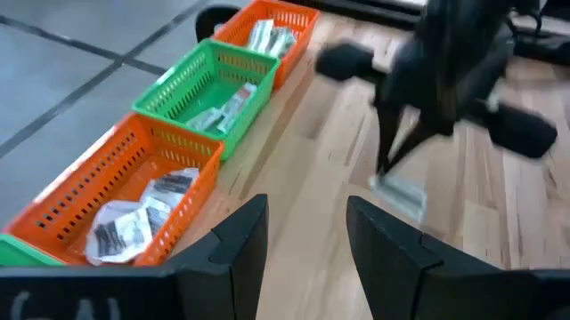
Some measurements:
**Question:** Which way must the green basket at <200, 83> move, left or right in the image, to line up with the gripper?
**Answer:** Right.

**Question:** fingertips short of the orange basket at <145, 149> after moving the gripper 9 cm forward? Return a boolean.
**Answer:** True

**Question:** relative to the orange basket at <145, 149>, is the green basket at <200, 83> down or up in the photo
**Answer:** Up.

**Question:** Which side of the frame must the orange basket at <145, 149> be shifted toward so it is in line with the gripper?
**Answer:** Right.

